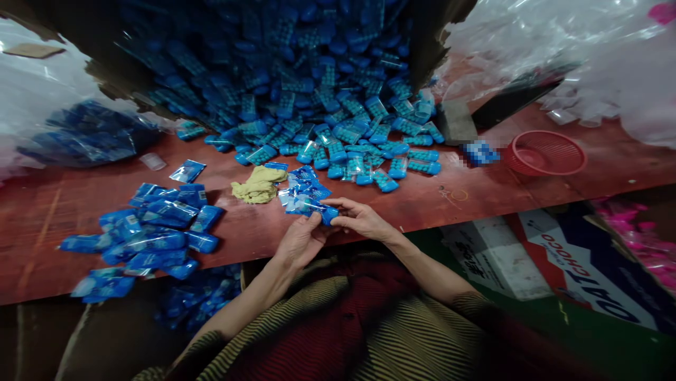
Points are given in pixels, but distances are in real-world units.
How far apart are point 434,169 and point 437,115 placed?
19.5 cm

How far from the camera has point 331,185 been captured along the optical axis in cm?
38.0

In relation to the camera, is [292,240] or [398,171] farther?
[398,171]

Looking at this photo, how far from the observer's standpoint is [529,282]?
0.665m

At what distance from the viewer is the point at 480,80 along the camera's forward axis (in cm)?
32.8

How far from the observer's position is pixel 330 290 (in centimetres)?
25.8

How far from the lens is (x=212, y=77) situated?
0.337 metres

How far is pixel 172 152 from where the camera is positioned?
1.424ft

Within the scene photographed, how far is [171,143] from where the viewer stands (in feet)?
1.452

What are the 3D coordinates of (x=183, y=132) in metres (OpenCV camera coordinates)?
(-0.384, -0.200, 0.427)

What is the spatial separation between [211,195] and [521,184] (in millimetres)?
698

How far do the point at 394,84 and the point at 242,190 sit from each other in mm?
474

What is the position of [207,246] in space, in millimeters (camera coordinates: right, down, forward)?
(-245, 141, 323)

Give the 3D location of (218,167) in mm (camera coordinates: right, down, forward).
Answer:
(-284, -76, 410)

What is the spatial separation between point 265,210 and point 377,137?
337mm

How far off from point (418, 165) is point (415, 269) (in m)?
0.276

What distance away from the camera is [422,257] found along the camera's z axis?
25.7 centimetres

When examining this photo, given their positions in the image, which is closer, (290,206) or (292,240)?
(292,240)

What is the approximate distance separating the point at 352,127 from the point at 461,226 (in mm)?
838

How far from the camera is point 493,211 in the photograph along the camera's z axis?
0.354 meters

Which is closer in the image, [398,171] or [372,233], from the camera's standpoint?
[372,233]

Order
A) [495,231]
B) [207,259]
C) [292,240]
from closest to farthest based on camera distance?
[292,240], [207,259], [495,231]

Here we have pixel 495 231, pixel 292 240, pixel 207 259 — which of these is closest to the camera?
pixel 292 240
